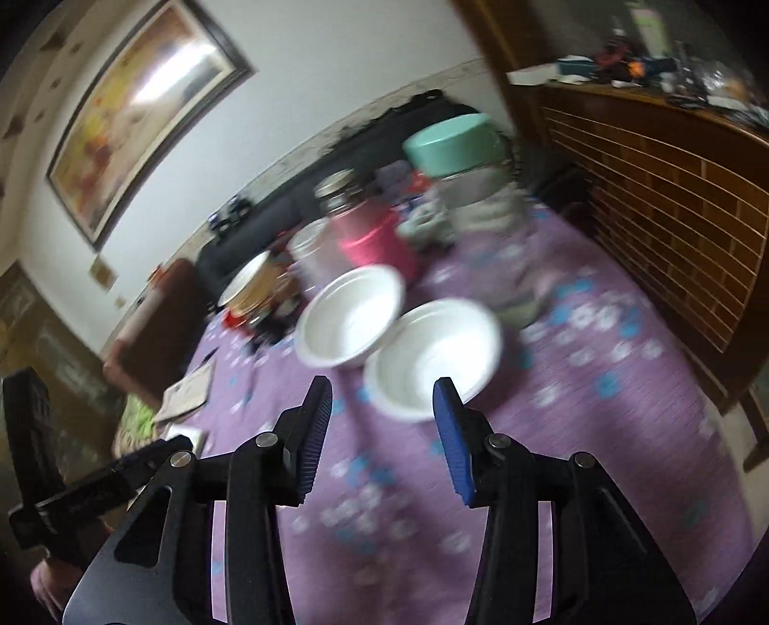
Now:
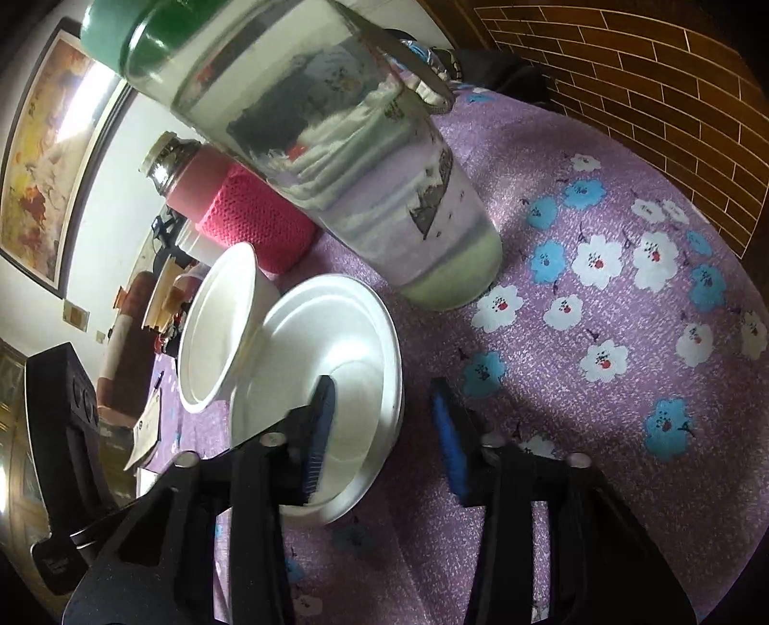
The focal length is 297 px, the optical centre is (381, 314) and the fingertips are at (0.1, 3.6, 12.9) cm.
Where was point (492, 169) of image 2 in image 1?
[541, 265]
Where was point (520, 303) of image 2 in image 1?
[541, 333]
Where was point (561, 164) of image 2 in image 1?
[577, 269]
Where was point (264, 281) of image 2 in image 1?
[405, 292]
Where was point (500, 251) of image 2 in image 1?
[536, 308]
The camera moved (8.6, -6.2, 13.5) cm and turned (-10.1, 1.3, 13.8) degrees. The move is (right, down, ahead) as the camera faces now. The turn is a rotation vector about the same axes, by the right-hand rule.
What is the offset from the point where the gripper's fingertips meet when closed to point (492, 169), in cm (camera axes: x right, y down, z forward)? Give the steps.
Match in image 1: (541, 265)
Lens distortion: too large to triangulate
Depth ~ 16.1 cm
Right of the camera ~ 7.0 cm
Down from the camera ~ -9.1 cm
Offset = (right, down, depth) - fingertips = (7.0, -9.1, 16.1) - (0.1, 3.6, 12.9) = (6.9, -12.7, 3.2) cm
Would the fingertips close on that exact spot? no
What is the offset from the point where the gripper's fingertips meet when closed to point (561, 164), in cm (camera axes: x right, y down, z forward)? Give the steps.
Match in image 1: (577, 269)
Lens distortion: too large to triangulate
Depth ~ 12.9 cm
Right of the camera ~ 10.2 cm
Down from the camera ~ -8.5 cm
Offset = (right, down, depth) - fingertips = (10.2, -8.5, 12.9) - (0.1, 3.6, 12.9) = (10.1, -12.1, 0.0) cm
Would the fingertips close on that exact spot? no
